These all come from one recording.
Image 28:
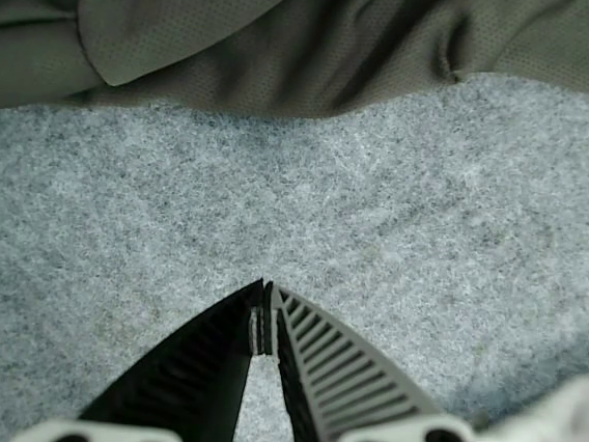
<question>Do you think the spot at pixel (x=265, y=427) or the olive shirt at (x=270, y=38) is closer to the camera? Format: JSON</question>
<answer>{"result": "olive shirt at (x=270, y=38)"}</answer>
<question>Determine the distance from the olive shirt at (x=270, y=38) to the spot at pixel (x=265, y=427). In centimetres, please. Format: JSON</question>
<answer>{"result_cm": 13.9}</answer>
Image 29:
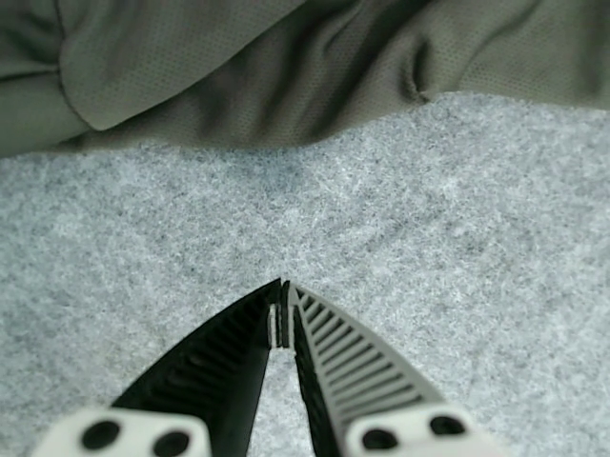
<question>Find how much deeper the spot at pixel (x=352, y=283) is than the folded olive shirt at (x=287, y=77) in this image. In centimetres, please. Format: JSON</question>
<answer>{"result_cm": 2.9}</answer>
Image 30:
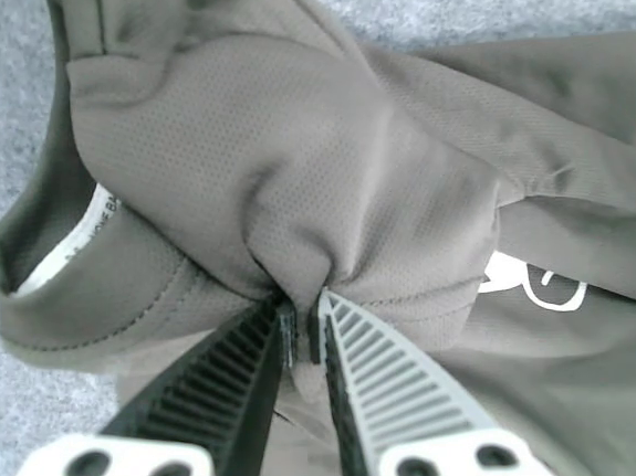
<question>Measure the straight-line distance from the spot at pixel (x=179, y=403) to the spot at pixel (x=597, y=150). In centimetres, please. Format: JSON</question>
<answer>{"result_cm": 14.2}</answer>
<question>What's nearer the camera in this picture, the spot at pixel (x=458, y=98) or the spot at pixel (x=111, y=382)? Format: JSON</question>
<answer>{"result": "spot at pixel (x=458, y=98)"}</answer>
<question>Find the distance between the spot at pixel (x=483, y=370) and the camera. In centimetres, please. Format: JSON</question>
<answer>{"result_cm": 18.0}</answer>
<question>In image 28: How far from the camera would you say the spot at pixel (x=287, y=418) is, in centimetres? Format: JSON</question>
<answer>{"result_cm": 18.0}</answer>
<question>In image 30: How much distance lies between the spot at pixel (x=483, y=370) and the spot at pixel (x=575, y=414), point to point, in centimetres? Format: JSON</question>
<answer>{"result_cm": 3.6}</answer>
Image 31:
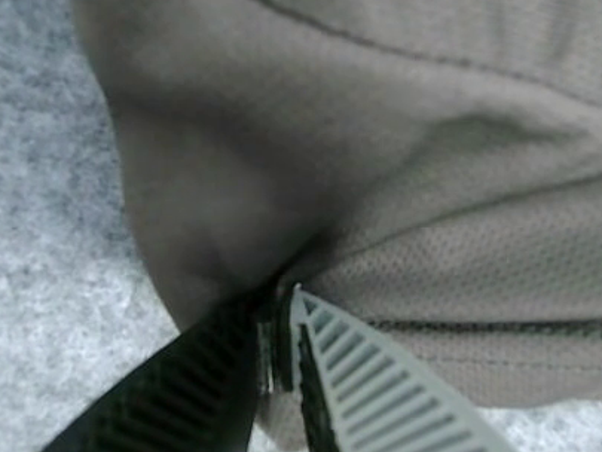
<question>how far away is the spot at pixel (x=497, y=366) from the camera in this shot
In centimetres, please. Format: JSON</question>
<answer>{"result_cm": 12.7}</answer>
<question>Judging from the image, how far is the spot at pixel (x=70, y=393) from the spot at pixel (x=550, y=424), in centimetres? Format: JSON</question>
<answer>{"result_cm": 9.5}</answer>
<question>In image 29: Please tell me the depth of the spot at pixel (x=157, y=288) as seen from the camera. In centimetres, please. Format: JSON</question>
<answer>{"result_cm": 15.0}</answer>
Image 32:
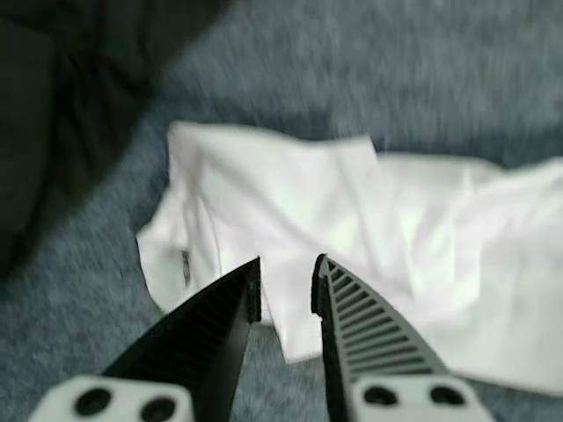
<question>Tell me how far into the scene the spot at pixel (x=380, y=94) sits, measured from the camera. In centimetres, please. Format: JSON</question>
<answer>{"result_cm": 20.6}</answer>
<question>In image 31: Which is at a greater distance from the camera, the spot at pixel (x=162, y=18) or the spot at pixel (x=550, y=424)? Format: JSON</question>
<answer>{"result": "spot at pixel (x=550, y=424)"}</answer>
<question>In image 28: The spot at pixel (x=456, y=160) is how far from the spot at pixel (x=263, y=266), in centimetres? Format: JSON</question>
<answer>{"result_cm": 7.3}</answer>
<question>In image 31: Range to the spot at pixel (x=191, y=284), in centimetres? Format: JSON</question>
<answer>{"result_cm": 12.4}</answer>
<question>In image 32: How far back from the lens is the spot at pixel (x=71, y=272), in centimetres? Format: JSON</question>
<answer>{"result_cm": 21.5}</answer>
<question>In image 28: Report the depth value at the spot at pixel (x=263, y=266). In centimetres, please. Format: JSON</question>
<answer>{"result_cm": 16.0}</answer>
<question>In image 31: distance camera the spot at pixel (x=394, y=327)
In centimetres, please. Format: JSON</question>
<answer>{"result_cm": 12.6}</answer>
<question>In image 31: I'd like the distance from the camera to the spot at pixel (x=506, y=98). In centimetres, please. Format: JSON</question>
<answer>{"result_cm": 11.0}</answer>
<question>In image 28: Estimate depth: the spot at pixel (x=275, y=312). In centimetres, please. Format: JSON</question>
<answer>{"result_cm": 11.6}</answer>
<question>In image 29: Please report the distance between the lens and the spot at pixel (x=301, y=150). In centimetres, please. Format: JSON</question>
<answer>{"result_cm": 14.3}</answer>
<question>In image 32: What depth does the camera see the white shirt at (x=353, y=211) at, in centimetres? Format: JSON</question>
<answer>{"result_cm": 20.8}</answer>
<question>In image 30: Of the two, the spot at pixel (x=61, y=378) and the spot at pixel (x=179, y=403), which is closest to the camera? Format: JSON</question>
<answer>{"result": "spot at pixel (x=179, y=403)"}</answer>
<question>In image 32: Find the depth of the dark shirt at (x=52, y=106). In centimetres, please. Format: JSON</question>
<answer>{"result_cm": 20.1}</answer>
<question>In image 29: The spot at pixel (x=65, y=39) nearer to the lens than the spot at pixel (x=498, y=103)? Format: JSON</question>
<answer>{"result": true}</answer>
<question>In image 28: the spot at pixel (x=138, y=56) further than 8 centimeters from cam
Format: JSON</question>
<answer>{"result": true}</answer>
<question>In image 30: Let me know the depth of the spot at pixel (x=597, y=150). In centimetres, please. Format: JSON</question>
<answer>{"result_cm": 15.7}</answer>
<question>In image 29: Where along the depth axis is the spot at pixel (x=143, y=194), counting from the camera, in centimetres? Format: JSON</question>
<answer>{"result_cm": 14.1}</answer>
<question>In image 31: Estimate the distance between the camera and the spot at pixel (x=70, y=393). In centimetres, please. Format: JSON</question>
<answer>{"result_cm": 13.6}</answer>
